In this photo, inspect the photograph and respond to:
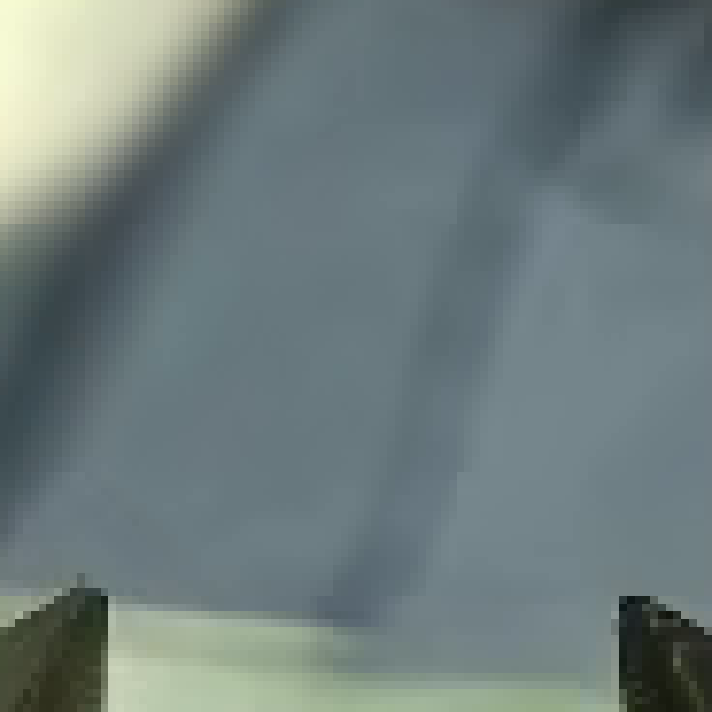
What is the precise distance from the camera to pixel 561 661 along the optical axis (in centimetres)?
37.3

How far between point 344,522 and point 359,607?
1.8cm

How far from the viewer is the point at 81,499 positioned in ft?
0.977

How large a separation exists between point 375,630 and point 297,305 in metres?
0.069

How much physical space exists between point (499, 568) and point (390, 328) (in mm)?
60

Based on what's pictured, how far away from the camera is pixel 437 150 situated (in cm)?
31.6

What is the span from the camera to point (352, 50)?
0.298 metres

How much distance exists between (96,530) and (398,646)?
2.87 inches

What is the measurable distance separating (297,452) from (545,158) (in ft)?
0.224

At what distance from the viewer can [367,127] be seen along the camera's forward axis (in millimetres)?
306

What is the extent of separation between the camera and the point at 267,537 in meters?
0.322

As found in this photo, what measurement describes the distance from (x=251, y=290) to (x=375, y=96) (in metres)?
0.038

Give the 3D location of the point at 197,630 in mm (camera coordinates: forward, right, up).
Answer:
(320, -27, -47)

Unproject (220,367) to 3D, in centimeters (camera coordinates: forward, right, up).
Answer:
(30.5, -2.2, -0.2)

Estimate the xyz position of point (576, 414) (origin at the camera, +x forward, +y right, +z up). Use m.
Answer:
(0.355, 0.042, -0.011)

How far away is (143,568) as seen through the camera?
0.309m

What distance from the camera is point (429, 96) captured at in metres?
0.311

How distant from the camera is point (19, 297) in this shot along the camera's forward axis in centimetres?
28.1
